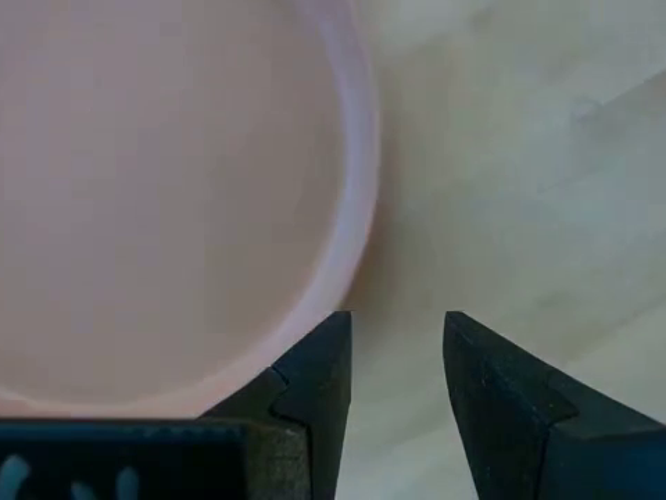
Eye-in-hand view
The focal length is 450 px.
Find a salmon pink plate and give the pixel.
(110, 195)
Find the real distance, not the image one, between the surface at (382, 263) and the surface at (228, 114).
~68mm
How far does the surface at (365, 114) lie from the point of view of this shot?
It's 142mm away.
